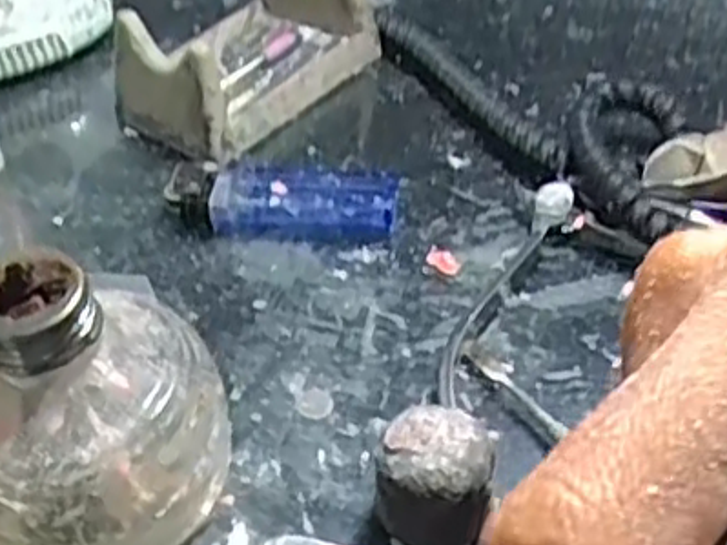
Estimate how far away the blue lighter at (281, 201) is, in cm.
37.1
